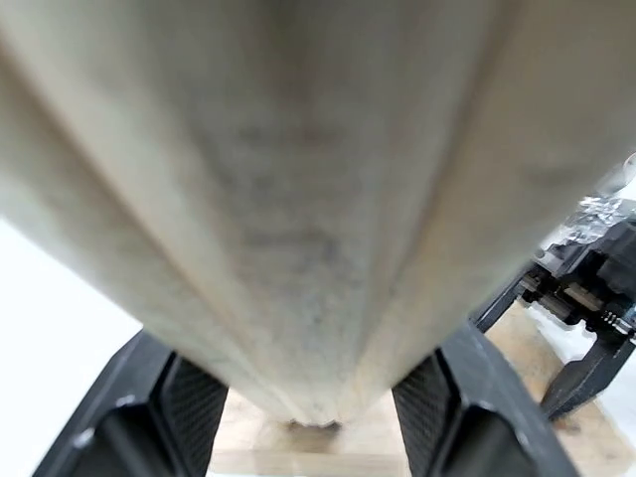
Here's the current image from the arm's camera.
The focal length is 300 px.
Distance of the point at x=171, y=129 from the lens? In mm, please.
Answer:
about 32 mm
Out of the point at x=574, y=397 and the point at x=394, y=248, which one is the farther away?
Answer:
the point at x=574, y=397
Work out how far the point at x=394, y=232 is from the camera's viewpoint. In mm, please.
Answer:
about 41 mm
